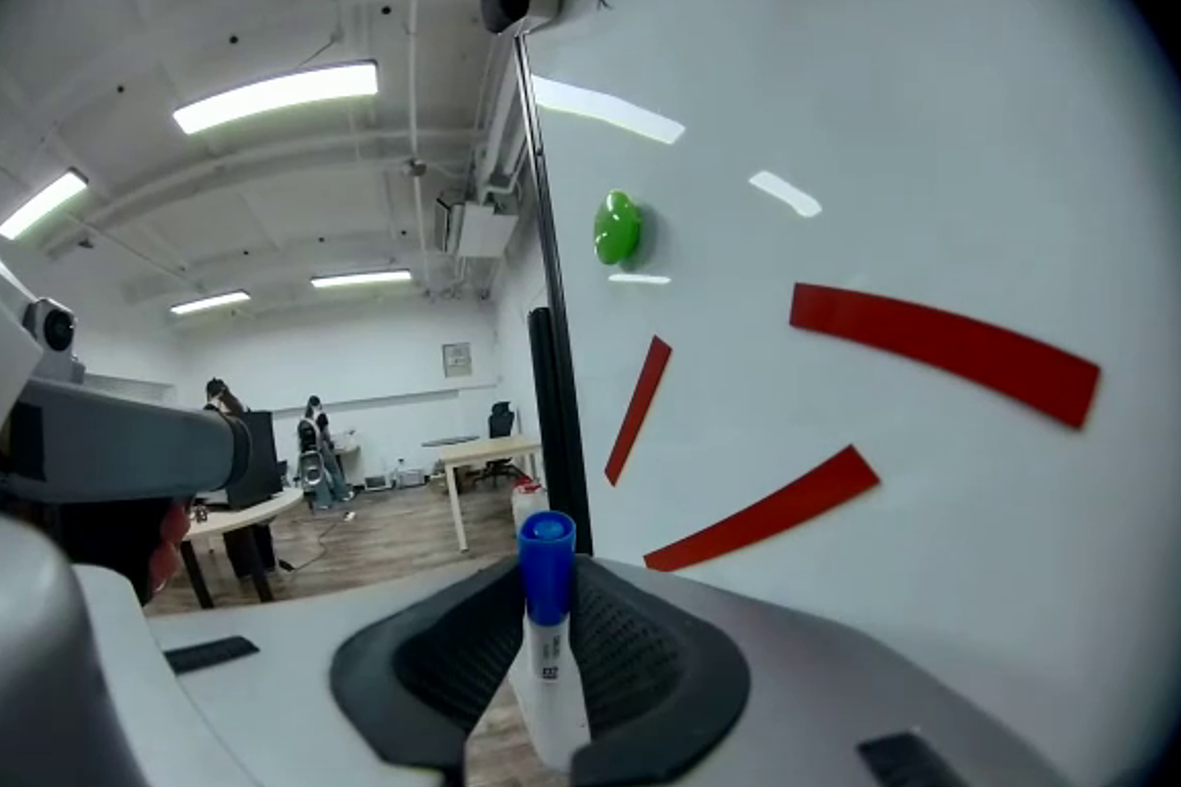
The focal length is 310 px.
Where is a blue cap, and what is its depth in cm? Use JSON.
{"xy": [546, 540], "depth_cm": 9.5}
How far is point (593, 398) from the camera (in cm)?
16.4
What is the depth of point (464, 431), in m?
4.909
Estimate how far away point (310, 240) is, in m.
3.022
